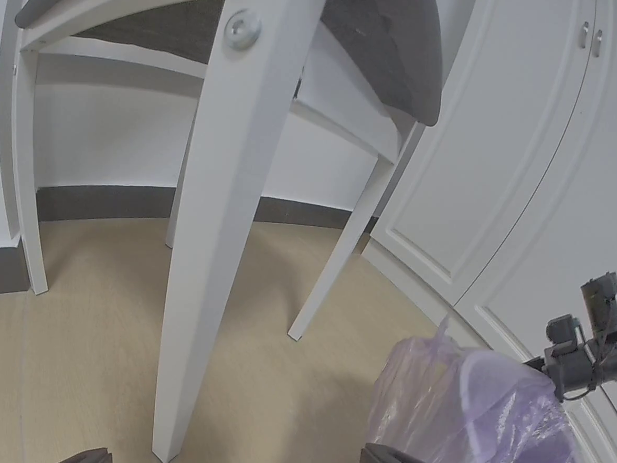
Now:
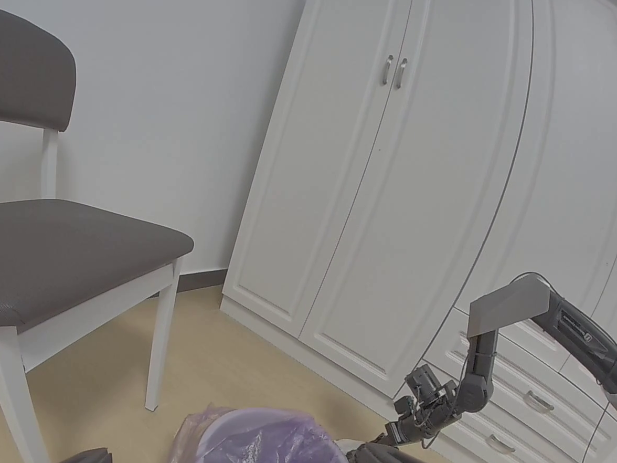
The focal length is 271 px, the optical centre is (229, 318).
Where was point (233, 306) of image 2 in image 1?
[379, 253]
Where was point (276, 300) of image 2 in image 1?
[438, 256]
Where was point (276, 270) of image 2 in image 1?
[446, 220]
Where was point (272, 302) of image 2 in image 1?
[433, 257]
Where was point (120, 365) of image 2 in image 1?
[258, 280]
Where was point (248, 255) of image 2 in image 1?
[414, 197]
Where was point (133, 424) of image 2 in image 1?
[272, 350]
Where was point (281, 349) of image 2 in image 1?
[427, 316]
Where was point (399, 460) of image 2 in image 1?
on the gripper
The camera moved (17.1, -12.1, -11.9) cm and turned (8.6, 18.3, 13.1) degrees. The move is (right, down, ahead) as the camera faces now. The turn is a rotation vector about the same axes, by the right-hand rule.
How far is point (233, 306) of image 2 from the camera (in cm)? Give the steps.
Match in image 1: (379, 253)
Lens distortion: too large to triangulate
Estimated depth ≈ 118.2 cm
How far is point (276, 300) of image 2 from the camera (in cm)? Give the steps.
Match in image 1: (438, 256)
Lens distortion: too large to triangulate
Estimated depth ≈ 102.1 cm
